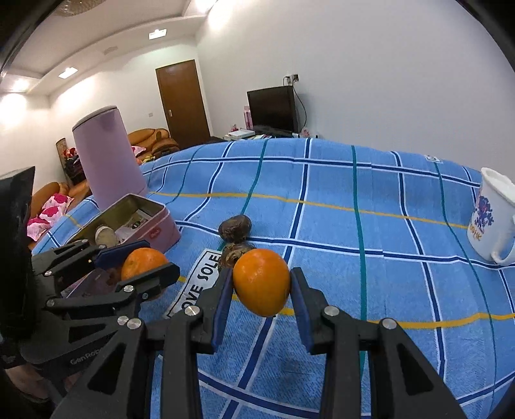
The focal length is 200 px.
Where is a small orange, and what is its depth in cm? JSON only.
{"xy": [260, 274], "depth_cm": 10.5}
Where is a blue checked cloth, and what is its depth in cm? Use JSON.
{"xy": [372, 226], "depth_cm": 21.3}
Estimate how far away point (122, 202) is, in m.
0.283
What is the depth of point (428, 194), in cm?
21.4
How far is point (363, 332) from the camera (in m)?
0.064
